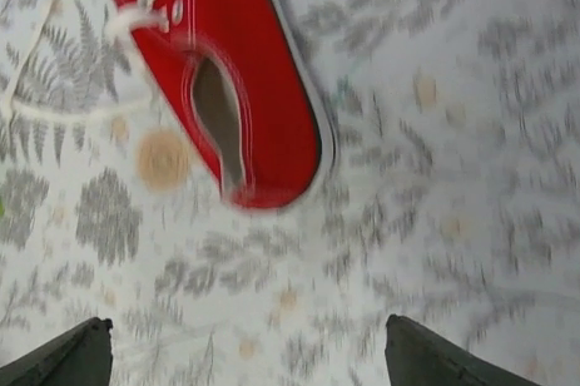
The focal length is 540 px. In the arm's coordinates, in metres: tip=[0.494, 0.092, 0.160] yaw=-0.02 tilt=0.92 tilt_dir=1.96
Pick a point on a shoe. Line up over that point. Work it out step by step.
Shoe: at (199, 23)
Where the gripper would land: (385, 280)
Error right in the picture ≈ -0.071 m
Error up in the picture ≈ 0.124 m
Picture right, in the arm's axes = (cos(yaw), sin(yaw)) = (cos(-0.02), sin(-0.02)) = (1.000, -0.020)
Picture up, in the arm's axes = (-sin(yaw), cos(yaw)) = (0.020, 1.000)
Move = error right × picture right + error up × picture up = -0.071 × (1.000, -0.020) + 0.124 × (0.020, 1.000) = (-0.069, 0.125) m
Goal = tip + move = (0.494, 0.092) + (-0.069, 0.125) = (0.425, 0.217) m
Distance to move = √((-0.069)² + 0.125²) = 0.143 m
Lined up before moving (within 0.02 m)? 0.143 ≥ 0.02, so no
